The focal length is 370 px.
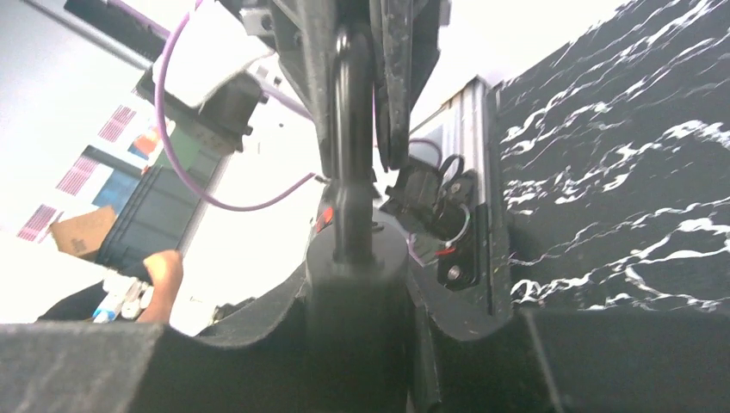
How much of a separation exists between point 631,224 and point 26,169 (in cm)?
298.8

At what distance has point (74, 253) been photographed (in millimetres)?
1994

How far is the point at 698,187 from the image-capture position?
0.333 meters

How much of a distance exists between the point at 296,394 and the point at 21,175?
2962mm

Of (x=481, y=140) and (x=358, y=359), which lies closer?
(x=358, y=359)

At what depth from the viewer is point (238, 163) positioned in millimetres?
2448

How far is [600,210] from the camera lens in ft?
1.305

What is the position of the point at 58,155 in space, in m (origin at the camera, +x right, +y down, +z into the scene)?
(-1.943, -0.348, 2.331)

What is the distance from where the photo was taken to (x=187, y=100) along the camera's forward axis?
15.37 inches

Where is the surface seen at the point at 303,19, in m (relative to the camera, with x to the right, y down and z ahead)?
(-0.014, -0.043, 0.084)

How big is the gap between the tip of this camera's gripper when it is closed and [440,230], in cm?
39.4

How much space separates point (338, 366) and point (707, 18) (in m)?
0.542

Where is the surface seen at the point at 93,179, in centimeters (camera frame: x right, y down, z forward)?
(-177.3, -20.2, 240.6)

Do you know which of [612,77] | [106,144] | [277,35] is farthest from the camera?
[106,144]

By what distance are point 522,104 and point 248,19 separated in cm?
53.2

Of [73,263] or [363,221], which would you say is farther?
[73,263]

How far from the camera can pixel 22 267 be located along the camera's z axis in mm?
1733

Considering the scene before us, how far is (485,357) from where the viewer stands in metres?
0.046

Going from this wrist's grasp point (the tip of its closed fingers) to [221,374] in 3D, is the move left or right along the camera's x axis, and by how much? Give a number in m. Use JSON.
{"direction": "left", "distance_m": 0.017}

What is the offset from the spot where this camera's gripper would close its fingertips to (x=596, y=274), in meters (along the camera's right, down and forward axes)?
(0.233, 0.045, 0.222)

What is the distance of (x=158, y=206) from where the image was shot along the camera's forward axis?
2.145 metres

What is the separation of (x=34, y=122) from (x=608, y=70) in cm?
303.3

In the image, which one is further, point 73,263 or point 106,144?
point 106,144

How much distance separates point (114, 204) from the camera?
2419mm

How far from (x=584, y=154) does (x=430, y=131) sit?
1.200 ft

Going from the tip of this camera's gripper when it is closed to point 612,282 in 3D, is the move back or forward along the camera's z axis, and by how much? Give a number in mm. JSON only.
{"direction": "forward", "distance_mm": 207}

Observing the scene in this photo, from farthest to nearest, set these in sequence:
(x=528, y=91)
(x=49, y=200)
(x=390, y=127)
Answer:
(x=49, y=200)
(x=528, y=91)
(x=390, y=127)
